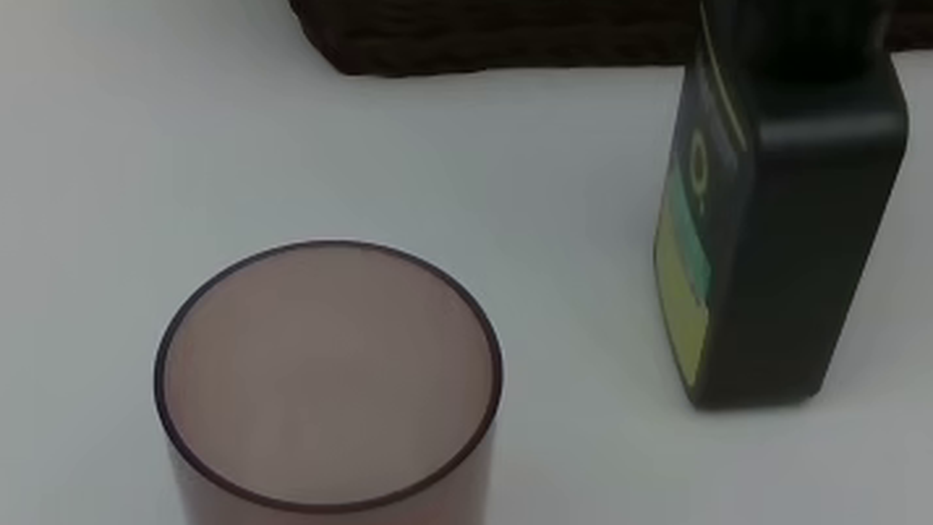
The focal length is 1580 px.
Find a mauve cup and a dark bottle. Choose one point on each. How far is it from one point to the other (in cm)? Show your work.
Mauve cup: pixel (327, 372), depth ≈ 36.2 cm
Dark bottle: pixel (793, 129), depth ≈ 35.6 cm
Gap in the image plane ≈ 11.7 cm
Depth gap = 36.2 − 35.6 = 0.6 cm
Total distance = √(gap in the image plane² + depth gap²) = √(11.7² + 0.6²) = 11.7 cm
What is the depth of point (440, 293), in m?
0.340
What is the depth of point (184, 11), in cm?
53.9
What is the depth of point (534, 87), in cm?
52.1
